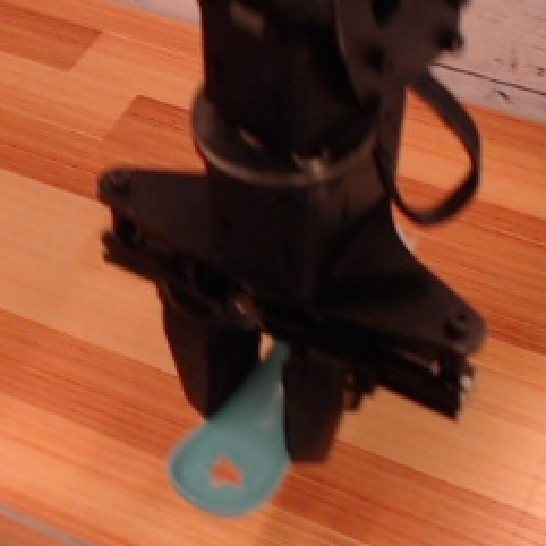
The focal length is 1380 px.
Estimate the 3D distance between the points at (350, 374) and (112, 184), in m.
0.076
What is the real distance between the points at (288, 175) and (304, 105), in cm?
1.7
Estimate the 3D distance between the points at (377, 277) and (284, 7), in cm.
8.2
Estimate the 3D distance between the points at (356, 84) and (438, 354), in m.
0.082
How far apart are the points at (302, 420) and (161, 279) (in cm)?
5.1
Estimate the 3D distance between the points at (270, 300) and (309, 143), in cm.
6.9
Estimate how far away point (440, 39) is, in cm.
28.6
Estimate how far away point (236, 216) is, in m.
0.315
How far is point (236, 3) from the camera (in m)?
0.271
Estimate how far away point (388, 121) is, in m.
0.319
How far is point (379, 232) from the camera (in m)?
0.333
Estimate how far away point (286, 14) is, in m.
0.268
